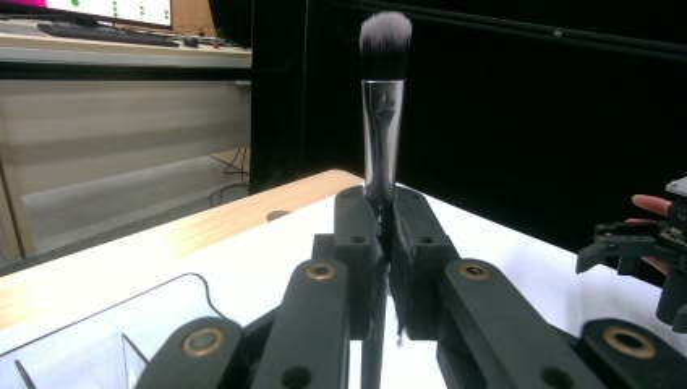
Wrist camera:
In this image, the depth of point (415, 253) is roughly 77 millimeters.
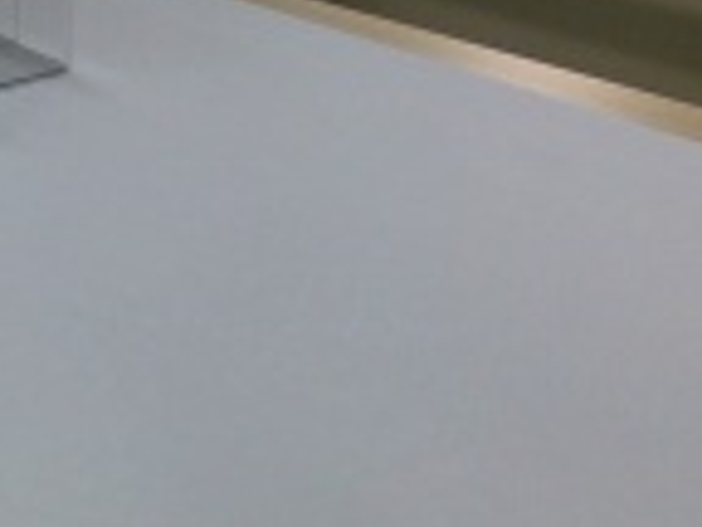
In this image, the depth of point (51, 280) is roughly 287 millimeters.
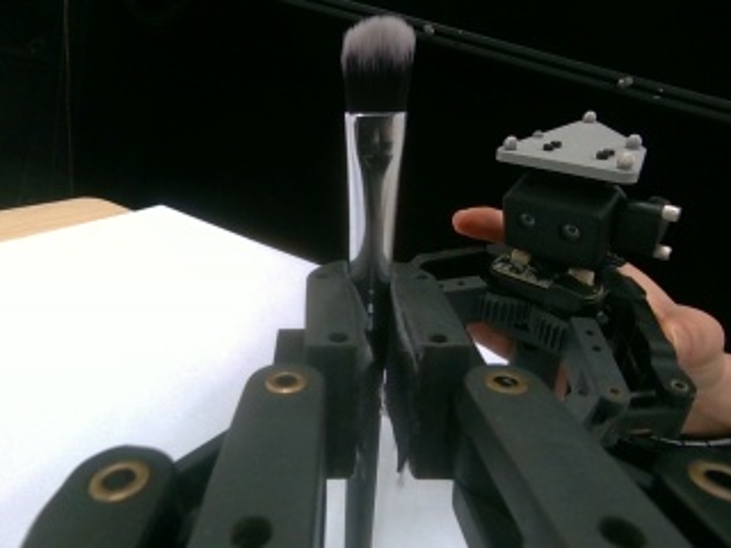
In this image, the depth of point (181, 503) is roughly 56 millimeters.
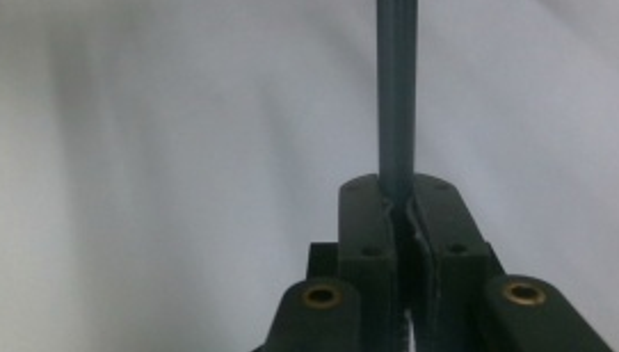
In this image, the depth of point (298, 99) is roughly 236 millimeters.
